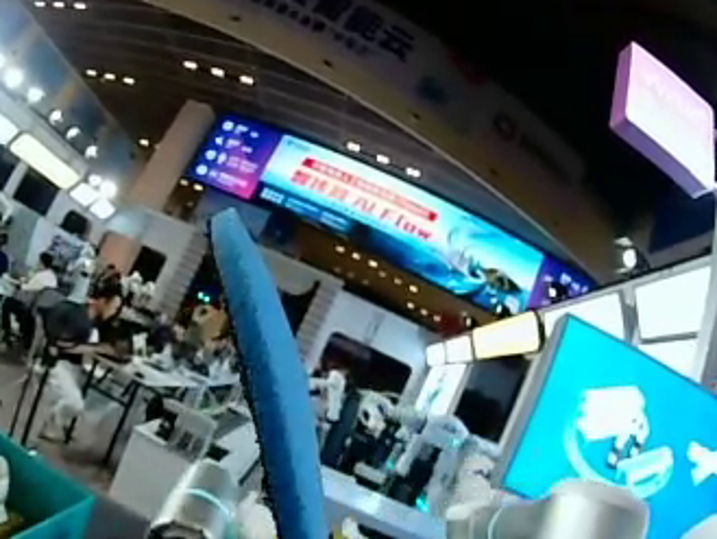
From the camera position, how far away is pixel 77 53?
5569 millimetres

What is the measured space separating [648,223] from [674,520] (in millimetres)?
4203

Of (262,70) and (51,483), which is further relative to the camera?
(262,70)

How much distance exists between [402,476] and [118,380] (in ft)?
7.287

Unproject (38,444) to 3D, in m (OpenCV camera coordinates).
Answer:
(-2.180, 1.094, 2.413)

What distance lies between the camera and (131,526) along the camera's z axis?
871 mm

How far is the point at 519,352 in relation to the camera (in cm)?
553.3

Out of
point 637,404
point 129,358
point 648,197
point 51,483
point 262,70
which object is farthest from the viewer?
point 262,70

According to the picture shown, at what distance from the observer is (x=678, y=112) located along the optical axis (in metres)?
1.851

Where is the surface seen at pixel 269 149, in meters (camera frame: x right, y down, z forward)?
(-1.265, -1.788, 6.539)

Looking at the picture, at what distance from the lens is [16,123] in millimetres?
4994

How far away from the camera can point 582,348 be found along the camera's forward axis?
58.88 inches

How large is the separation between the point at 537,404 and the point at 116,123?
25.069 feet

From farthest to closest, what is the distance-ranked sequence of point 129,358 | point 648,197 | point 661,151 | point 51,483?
point 648,197 > point 129,358 > point 661,151 > point 51,483

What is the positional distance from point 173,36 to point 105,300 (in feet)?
12.841

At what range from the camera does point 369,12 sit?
464.7 cm

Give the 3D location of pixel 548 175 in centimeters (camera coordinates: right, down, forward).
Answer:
(223.3, -117.9, 509.4)

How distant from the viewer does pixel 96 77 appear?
237.47 inches

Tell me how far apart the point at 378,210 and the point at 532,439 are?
5.163 meters

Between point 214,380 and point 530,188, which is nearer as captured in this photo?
point 214,380

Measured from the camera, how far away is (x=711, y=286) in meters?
1.746

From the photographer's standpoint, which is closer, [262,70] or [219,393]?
[219,393]

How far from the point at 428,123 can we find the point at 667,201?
109.12 inches
